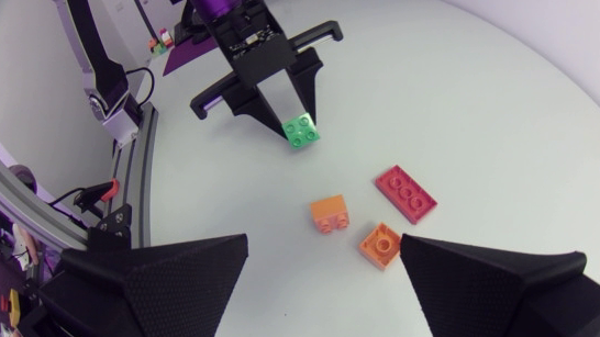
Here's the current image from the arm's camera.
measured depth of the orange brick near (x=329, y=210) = 22.7 cm
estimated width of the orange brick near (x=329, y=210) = 3.0 cm
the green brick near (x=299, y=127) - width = 3.1 cm
